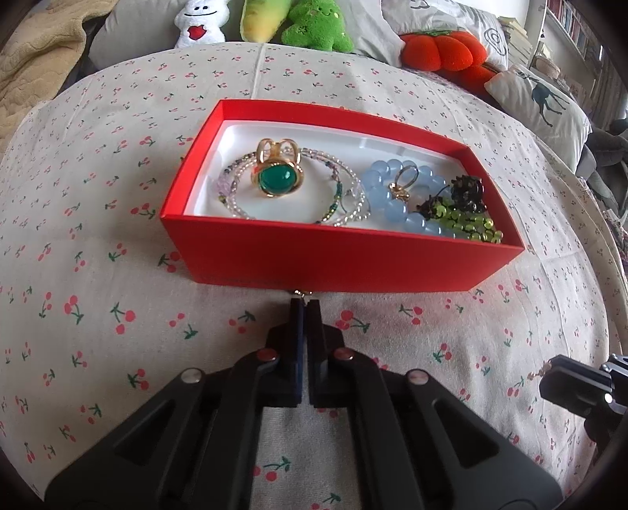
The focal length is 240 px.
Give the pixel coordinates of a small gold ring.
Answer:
[402,184]

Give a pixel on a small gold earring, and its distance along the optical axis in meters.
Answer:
[300,293], 0.119 meters

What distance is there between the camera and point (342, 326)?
4.42 inches

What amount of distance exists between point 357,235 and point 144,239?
117 mm

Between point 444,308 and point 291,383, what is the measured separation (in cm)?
10.5

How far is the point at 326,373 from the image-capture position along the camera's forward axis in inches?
2.90

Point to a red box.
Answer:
(338, 271)

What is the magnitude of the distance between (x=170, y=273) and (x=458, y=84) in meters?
0.91

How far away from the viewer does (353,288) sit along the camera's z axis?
0.389 ft

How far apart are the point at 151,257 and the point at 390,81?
1.206 feet

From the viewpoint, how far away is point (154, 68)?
22.4cm

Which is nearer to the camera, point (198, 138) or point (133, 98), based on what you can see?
point (198, 138)

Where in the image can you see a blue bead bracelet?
(397,214)

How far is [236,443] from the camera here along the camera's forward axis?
43 mm

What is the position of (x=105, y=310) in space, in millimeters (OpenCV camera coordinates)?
(-101, 32, 90)

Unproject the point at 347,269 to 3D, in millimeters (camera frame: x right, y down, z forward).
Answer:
(19, 10, 101)

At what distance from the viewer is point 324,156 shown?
0.410ft

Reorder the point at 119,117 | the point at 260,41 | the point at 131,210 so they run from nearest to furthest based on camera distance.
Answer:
1. the point at 131,210
2. the point at 119,117
3. the point at 260,41

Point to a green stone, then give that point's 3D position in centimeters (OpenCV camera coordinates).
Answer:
[277, 179], at (-1.1, -2.9, 10.0)

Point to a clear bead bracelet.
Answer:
(345, 204)

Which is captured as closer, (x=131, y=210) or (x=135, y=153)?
(x=131, y=210)

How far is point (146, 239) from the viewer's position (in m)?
0.12

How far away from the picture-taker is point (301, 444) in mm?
78
